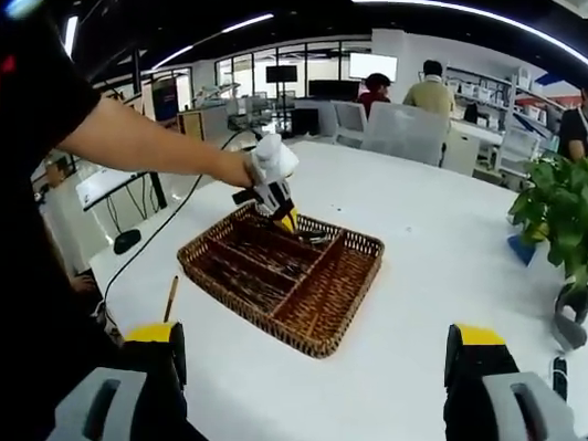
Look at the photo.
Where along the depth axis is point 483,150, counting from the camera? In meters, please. Relative to the camera, point 483,150 sits at a depth of 2.15 m.
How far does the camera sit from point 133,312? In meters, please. The camera sees point 133,312 at a depth of 0.36 m.
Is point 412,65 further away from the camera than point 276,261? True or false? true
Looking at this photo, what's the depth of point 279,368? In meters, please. The camera is separated from point 279,368 by 0.29 m.
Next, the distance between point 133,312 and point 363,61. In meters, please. The actual distance between point 133,312 and point 363,61 is close to 3.29 m.
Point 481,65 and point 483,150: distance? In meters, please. The real-world distance between point 481,65 and point 483,150 is approximately 2.79 m.
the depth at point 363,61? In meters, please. Point 363,61 is at a depth of 2.43 m.
